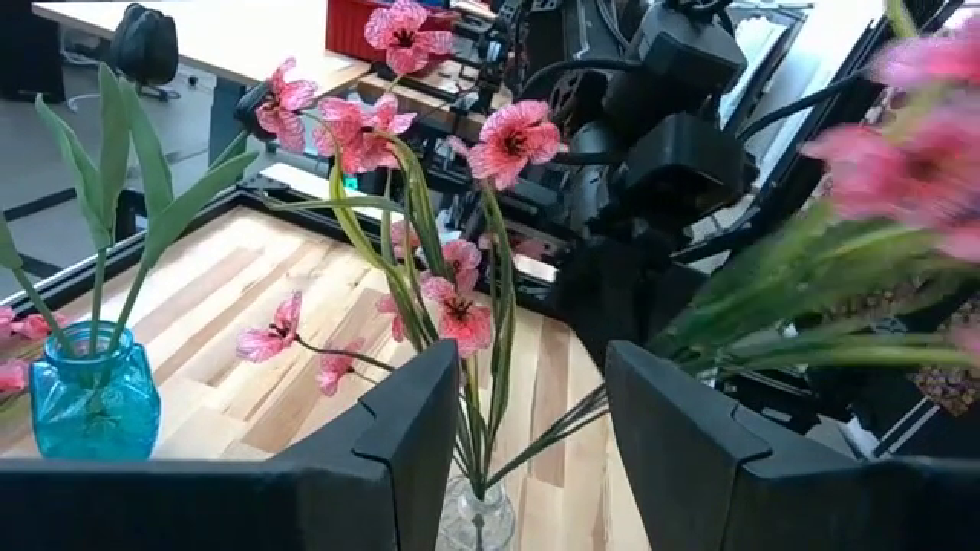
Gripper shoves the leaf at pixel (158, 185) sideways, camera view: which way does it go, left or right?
Left
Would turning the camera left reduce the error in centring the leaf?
Yes
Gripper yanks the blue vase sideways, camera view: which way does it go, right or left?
Right
